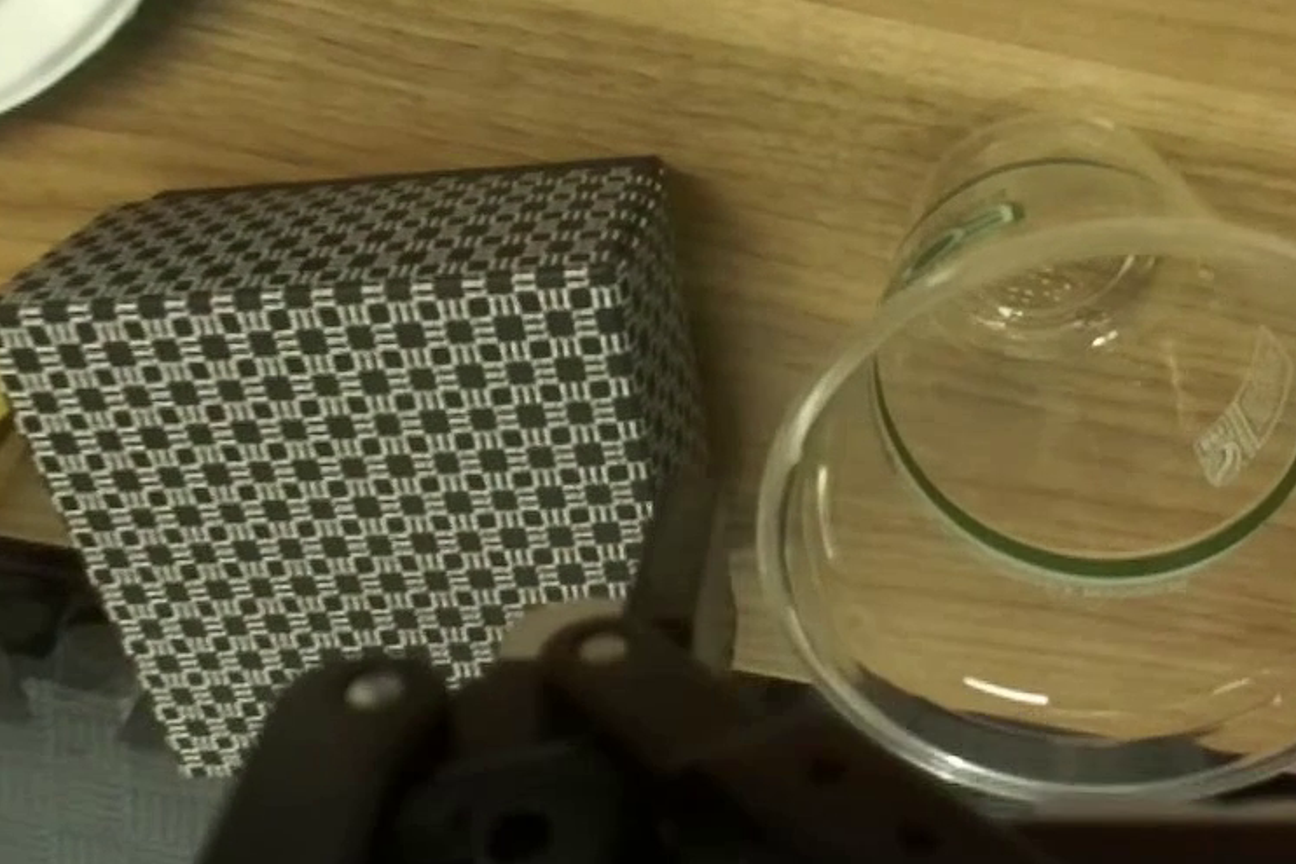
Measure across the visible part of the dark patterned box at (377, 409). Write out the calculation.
Real size ≈ 12.1 cm
Edge pixels: (69, 530), (682, 291)
Size in pixels = √((682 − 69)² + (530 − 291)²) = 658 px
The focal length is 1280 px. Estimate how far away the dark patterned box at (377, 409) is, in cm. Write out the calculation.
Depth = focal length × real size / size in pixels = 1280 × 12.1 / 658 = 23.5 cm
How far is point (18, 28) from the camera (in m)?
0.23
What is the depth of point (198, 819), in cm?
41.1
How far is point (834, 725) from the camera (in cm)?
9.7
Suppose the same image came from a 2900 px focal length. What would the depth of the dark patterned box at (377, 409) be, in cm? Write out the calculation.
Depth = focal length × real size / size in pixels = 2900 × 12.1 / 658 = 53.3 cm
